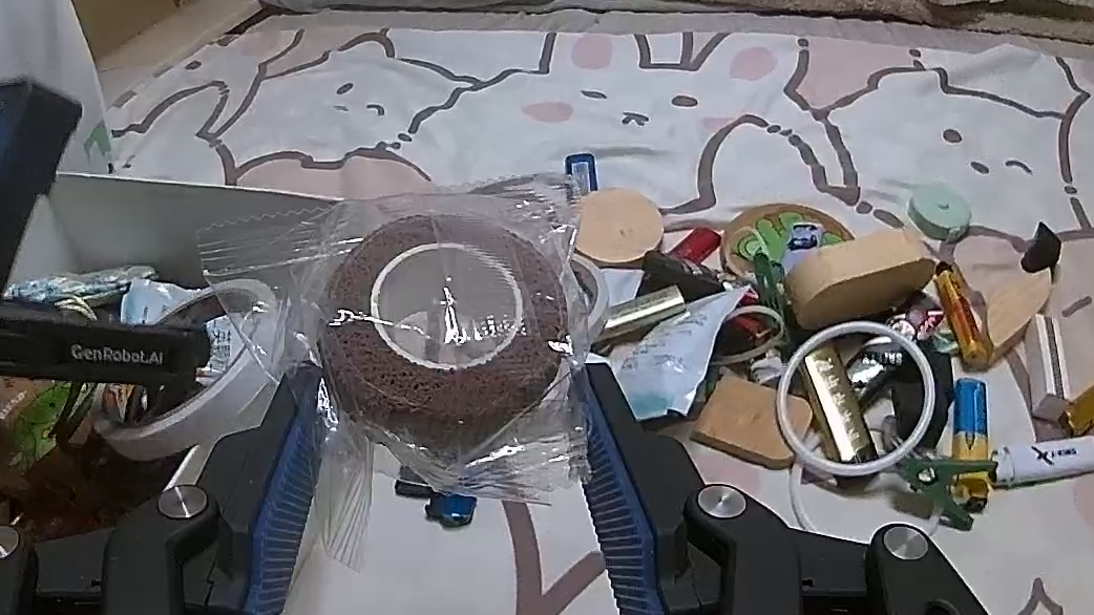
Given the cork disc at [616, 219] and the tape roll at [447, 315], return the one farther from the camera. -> It's the cork disc.
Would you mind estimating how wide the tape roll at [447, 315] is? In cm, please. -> The tape roll at [447, 315]: about 4.6cm.
